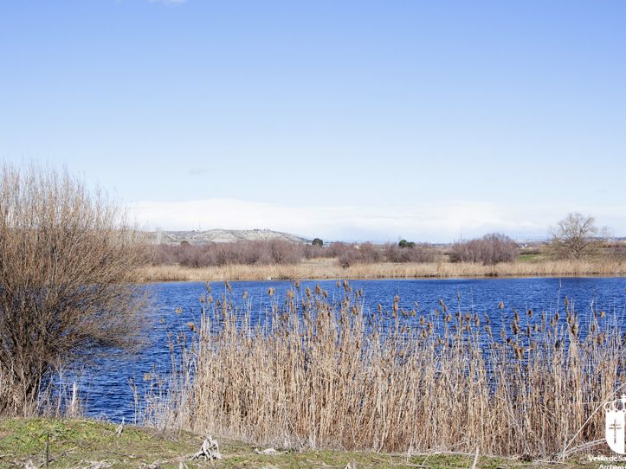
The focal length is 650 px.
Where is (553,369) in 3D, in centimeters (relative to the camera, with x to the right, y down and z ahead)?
(309, 173, 837)

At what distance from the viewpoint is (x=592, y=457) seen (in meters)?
6.59

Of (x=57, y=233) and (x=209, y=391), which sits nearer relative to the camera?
(x=209, y=391)

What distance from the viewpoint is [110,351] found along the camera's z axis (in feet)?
48.8

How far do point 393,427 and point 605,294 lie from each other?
20282 millimetres

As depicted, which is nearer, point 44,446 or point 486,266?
point 44,446

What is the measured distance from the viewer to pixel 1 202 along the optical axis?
13.3m

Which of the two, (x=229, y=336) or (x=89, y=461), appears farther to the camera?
(x=229, y=336)

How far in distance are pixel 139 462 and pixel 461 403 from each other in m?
4.60

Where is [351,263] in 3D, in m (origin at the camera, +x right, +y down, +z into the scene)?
(3.09, 2.31, 51.54)

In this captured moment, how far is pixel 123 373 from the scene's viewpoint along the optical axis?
52.2 feet

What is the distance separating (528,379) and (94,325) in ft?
30.7

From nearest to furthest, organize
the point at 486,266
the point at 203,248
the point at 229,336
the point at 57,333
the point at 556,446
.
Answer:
the point at 556,446 < the point at 229,336 < the point at 57,333 < the point at 486,266 < the point at 203,248

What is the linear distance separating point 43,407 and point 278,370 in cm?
531

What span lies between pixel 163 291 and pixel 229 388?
30.1m

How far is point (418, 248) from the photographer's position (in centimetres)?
5781

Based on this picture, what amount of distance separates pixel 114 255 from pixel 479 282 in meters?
27.3

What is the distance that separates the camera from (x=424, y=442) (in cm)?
830

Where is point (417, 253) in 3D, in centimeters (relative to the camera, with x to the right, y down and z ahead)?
(879, 164, 5458)

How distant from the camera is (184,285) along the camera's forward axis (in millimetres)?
43013

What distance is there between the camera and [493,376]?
9460mm

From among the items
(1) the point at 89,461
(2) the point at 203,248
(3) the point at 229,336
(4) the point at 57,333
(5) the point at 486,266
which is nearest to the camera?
(1) the point at 89,461

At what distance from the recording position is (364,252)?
185 ft
